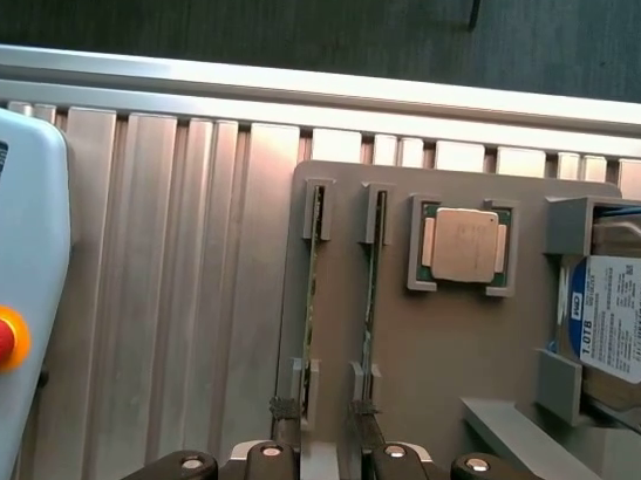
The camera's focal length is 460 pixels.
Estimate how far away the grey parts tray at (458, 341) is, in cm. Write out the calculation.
Actual size ≈ 16.9 cm
Opposite edges: (282, 315), (552, 336)
Apparent size = sqrt((552 - 282)^2 + (336 - 315)^2) = 271 px
Depth = focal length * actual size / apparent size = 460 * 16.9 / 271 = 28.7 cm
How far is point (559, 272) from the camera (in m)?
0.287
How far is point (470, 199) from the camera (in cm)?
28.8
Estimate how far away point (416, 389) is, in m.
0.285
